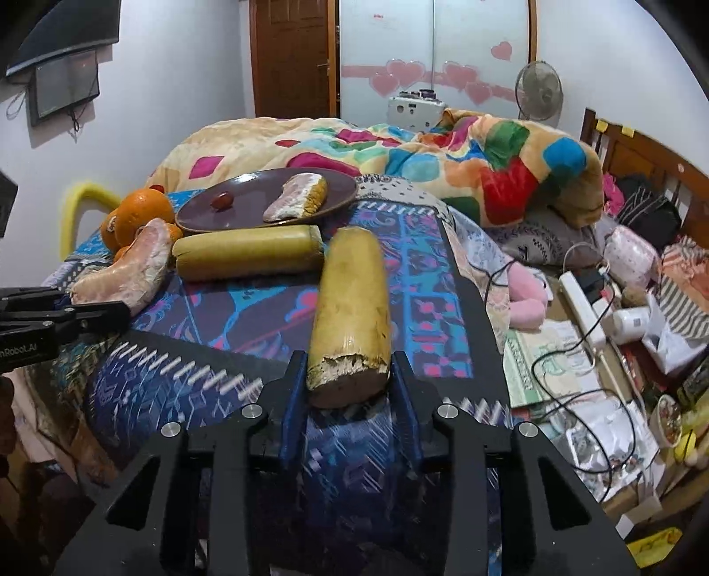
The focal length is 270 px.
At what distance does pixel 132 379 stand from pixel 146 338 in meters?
0.032

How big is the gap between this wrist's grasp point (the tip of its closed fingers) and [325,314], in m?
0.030

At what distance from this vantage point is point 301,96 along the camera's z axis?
2118 mm

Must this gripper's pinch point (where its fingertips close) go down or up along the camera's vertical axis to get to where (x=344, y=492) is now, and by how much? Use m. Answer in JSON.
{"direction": "down", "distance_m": 0.044}

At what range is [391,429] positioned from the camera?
0.106m

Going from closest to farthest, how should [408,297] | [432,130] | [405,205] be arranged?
[408,297] → [405,205] → [432,130]

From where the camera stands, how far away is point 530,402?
0.276 metres

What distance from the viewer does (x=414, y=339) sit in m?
0.143

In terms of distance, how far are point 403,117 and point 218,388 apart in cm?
178.1

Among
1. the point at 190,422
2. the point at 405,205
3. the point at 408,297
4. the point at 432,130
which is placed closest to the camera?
the point at 190,422

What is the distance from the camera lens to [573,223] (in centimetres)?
47.5

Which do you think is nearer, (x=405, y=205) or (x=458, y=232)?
(x=405, y=205)

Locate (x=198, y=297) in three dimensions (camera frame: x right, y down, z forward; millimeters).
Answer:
(-102, 2, 170)

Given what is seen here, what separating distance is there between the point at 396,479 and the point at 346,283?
94 mm

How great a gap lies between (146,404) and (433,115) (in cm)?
180.5

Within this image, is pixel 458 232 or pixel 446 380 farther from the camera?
pixel 458 232

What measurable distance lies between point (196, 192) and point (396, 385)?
0.412m

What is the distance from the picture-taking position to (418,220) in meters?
0.243

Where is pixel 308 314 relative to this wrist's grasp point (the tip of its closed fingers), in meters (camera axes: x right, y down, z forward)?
(-0.023, -0.024, 0.031)

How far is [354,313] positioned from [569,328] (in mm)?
483

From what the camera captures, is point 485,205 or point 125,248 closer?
point 125,248

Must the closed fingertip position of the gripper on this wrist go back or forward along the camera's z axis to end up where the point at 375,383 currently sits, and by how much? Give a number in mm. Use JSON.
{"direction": "back", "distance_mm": 23}

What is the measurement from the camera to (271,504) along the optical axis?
0.277 ft

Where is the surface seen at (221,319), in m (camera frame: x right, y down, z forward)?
(-0.076, 0.015, 0.154)

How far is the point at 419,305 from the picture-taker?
0.163m

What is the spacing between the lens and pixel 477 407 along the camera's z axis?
11.1 cm

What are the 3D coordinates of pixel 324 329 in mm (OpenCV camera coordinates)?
(-9, 15, 116)
